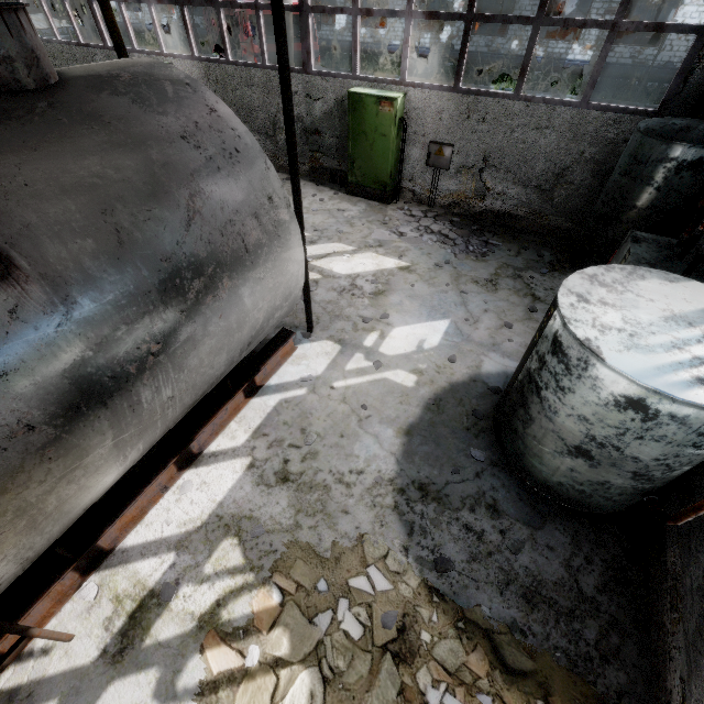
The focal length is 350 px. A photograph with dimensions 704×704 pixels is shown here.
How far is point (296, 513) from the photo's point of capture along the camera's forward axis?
13.7 feet

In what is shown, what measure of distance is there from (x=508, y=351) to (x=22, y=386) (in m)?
6.11

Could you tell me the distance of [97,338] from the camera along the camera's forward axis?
2602 mm

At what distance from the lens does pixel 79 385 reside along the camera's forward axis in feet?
8.37

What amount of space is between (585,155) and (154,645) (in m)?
10.6

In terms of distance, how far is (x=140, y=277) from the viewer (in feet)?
9.23

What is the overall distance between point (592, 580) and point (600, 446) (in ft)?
5.08

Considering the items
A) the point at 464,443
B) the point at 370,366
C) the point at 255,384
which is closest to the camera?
the point at 464,443

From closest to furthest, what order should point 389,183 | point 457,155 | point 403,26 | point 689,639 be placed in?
point 689,639 < point 457,155 < point 389,183 < point 403,26

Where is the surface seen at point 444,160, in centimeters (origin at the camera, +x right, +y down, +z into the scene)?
(234, -483, 885)

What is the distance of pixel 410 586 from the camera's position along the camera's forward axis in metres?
3.66

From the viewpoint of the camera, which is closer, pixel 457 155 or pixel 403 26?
pixel 457 155

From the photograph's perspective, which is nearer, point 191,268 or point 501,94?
point 191,268

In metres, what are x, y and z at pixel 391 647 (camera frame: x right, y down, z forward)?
(0.36, 2.76, 3.29)

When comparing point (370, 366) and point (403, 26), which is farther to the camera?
point (403, 26)

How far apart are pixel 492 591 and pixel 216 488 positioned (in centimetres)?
331

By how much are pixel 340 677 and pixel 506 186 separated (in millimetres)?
9659

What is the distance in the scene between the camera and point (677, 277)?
3.84 meters

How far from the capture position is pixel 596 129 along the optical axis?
718 centimetres

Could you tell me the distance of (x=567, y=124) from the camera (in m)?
7.36

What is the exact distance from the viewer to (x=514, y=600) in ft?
11.9

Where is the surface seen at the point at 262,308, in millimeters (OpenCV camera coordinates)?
(-1057, -512, 4148)

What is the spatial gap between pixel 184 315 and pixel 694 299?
501 centimetres
